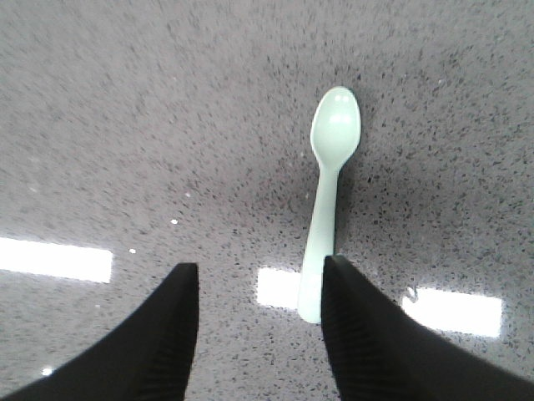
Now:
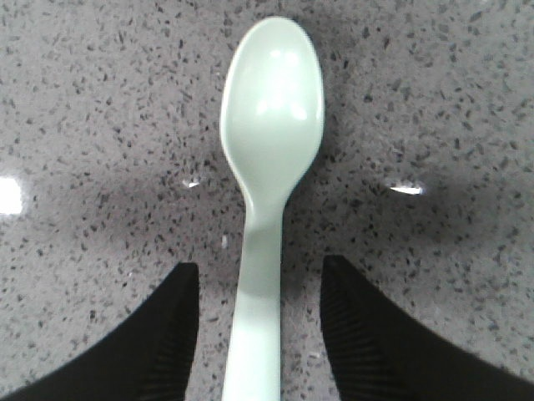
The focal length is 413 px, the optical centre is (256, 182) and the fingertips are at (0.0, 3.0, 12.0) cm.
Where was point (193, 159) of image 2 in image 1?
[295, 152]
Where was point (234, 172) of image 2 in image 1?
[315, 156]
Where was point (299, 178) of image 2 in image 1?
[347, 159]
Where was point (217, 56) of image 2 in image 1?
[311, 105]
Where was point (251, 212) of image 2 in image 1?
[322, 174]
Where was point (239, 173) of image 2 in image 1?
[318, 156]
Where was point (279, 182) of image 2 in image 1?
[337, 160]
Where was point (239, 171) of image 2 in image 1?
[317, 155]
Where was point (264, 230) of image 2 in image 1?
[328, 185]
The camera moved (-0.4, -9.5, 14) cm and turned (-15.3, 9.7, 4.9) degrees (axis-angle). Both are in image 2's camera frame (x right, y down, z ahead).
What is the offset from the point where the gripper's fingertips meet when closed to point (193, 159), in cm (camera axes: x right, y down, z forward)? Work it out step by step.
Same point in image 1: (295, 152)
Lens distortion: small
Corrected for the turn = (295, 152) rotated by (15.3, -9.7, -4.9) degrees = (217, 36)
Shift in y = 36 − 159 = -123 px
Pixels from centre = 36 − 182 = -146 px
Depth = (focal length × move down − pixels from centre × move ahead) ÷ shift = (413 × (-9.5) − (-146) × 14) ÷ (-123) = (-3923.5 − (-2044)) ÷ (-123) = -1879.5 ÷ (-123) = 15.3 cm
Right of the camera = (x − centre x) × depth ÷ focal length = (193 − 256) × 15.3 ÷ 413 = -2.3 cm
Down from the camera = (y − centre y) × depth ÷ focal length = (159 − 182) × 15.3 ÷ 413 = -0.9 cm
From the fingertips = (right, down, depth) − fingertips = (-2.3, -0.9, 15.3) − (0.0, 3.0, 12.0) = (-2.3, -3.9, 3.3) cm
Would closing now pinch that exact spot? no
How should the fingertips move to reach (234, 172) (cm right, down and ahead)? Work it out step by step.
Same point in image 1: (315, 156)
Lens distortion: small
Corrected for the turn = (315, 156) rotated by (15.3, -9.7, -4.9) degrees = (238, 39)
Shift in y = 39 − 172 = -133 px
Pixels from centre = 39 − 182 = -143 px
Depth = (focal length × move down − pixels from centre × move ahead) ÷ shift = (413 × (-9.5) − (-143) × 14) ÷ (-133) = (-3923.5 − (-2002)) ÷ (-133) = -1921.5 ÷ (-133) = 14.4 cm
Right of the camera = (x − centre x) × depth ÷ focal length = (234 − 256) × 14.4 ÷ 413 = -0.8 cm
Down from the camera = (y − centre y) × depth ÷ focal length = (172 − 182) × 14.4 ÷ 413 = -0.3 cm
From the fingertips = (right, down, depth) − fingertips = (-0.8, -0.3, 14.4) − (0.0, 3.0, 12.0) = (-0.8, -3.3, 2.4) cm
Would closing now pinch that exact spot? no
